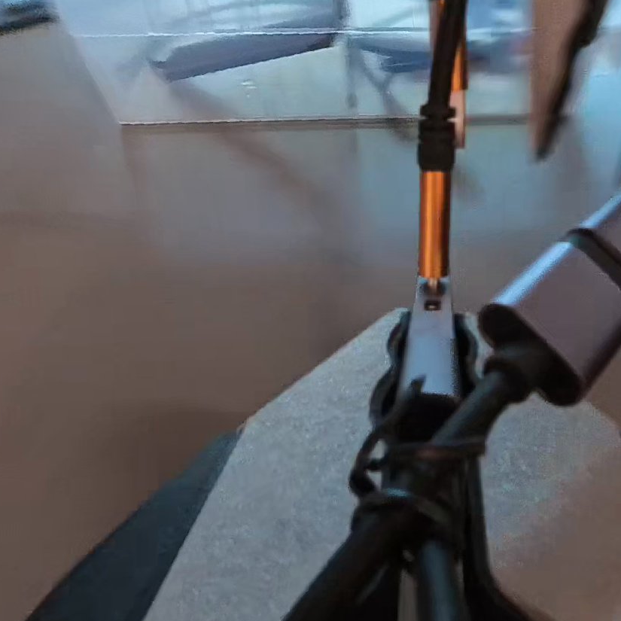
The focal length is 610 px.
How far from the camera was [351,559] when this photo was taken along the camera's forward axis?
0.231 feet

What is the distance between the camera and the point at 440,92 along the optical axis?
0.119 metres

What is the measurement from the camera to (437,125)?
0.117m

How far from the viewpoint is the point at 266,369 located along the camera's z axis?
24.6 cm

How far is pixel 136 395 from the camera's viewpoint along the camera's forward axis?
0.246m

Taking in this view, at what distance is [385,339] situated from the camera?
0.118m

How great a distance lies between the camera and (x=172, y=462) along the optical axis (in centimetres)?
22.2
